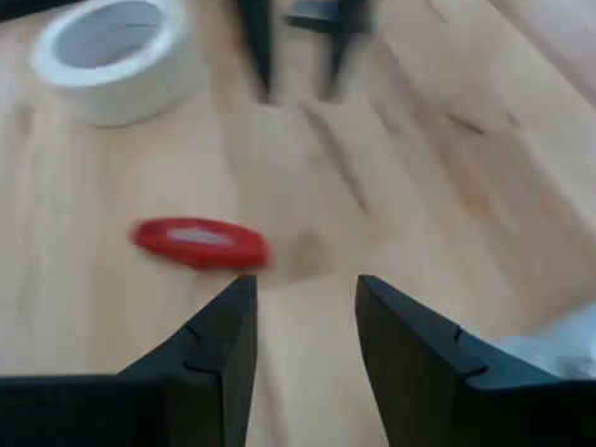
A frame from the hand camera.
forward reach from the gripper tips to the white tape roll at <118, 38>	247 mm.
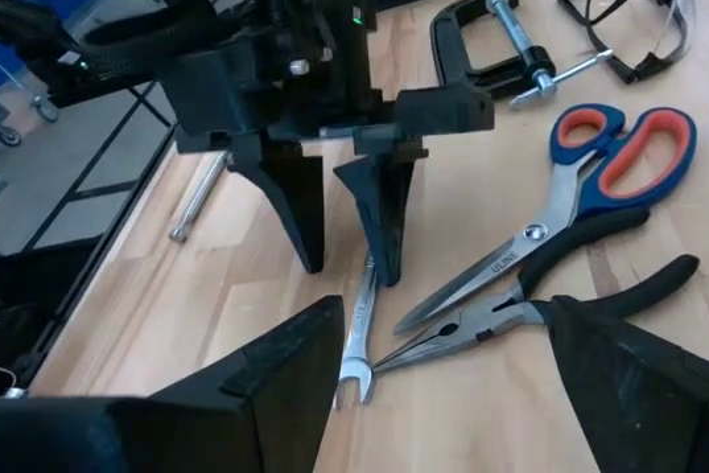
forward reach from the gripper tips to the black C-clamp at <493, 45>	295 mm.
